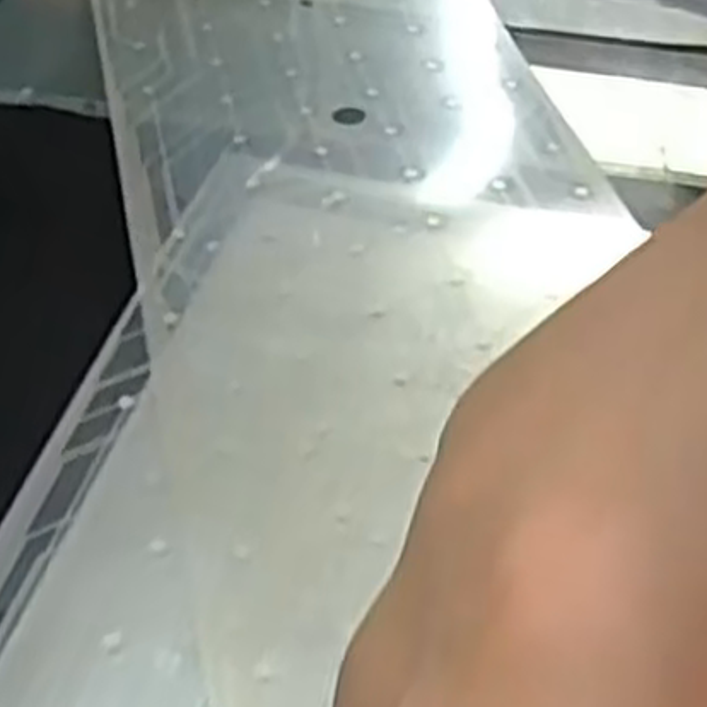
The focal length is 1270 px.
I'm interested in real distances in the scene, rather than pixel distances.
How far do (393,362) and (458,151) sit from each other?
72 mm

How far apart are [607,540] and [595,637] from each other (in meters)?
0.01

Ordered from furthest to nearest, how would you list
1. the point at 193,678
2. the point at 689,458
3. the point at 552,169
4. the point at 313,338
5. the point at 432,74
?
the point at 432,74
the point at 552,169
the point at 313,338
the point at 193,678
the point at 689,458

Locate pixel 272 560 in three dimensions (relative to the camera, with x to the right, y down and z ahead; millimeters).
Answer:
(-14, 36, 230)

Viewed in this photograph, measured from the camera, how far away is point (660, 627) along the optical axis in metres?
0.14

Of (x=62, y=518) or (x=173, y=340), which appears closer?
(x=62, y=518)

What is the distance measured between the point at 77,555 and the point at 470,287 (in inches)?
3.84

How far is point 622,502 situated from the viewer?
150 millimetres

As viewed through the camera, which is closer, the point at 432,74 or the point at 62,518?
the point at 62,518

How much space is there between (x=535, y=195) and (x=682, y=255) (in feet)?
0.38

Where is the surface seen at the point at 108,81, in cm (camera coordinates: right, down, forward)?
(-6.6, -7.3, 33.3)

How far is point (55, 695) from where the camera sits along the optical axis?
0.21 m

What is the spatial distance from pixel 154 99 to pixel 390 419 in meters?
0.12

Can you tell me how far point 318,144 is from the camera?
31.0 centimetres

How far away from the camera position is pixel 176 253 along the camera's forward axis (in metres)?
0.28

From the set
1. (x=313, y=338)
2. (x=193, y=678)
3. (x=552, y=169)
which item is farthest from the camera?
(x=552, y=169)

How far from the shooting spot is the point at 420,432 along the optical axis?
24.7cm

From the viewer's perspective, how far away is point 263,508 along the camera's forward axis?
9.33 inches

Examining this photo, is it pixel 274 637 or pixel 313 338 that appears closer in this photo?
pixel 274 637

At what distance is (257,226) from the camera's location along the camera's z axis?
286mm

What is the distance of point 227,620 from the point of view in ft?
0.73

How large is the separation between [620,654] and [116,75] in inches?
9.30

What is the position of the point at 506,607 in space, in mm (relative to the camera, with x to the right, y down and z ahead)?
(18, 29, 150)
